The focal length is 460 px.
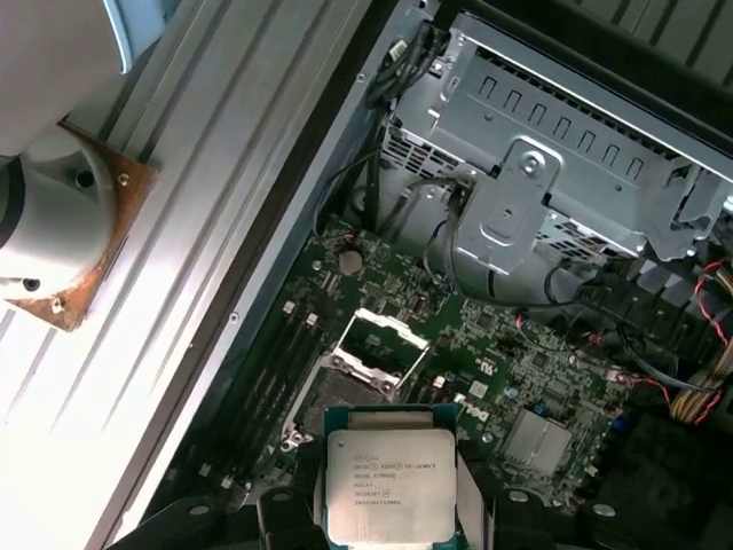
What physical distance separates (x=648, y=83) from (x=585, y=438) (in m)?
0.29

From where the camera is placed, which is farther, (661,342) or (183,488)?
(183,488)

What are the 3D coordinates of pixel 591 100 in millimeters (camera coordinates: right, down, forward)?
(118, -93, 233)

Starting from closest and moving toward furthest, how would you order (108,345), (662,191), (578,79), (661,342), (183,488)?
(578,79) → (662,191) → (661,342) → (183,488) → (108,345)

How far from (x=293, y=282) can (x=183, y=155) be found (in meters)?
0.15

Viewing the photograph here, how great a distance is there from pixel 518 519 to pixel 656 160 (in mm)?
293

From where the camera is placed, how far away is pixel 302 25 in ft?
1.33

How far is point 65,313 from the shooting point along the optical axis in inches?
15.19

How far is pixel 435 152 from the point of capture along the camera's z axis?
12.34 inches

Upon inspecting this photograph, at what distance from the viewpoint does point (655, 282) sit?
0.31 metres

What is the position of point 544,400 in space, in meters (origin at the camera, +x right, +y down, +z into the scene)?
(0.154, 0.103, 0.386)

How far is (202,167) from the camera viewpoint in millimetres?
400

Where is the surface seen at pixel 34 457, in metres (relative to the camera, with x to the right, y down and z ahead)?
(-0.289, 0.156, 0.394)

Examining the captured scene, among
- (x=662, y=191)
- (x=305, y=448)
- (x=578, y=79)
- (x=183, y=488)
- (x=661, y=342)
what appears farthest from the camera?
(x=183, y=488)

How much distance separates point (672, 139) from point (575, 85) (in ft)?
0.20

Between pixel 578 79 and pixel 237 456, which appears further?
pixel 237 456

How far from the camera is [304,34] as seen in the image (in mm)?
404

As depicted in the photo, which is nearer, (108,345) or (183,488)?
(183,488)

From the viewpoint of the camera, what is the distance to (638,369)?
0.38 metres

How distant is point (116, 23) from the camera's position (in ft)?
0.71

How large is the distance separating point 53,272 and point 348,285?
9.23 inches

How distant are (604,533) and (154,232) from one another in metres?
0.40

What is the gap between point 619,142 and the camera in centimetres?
30.2
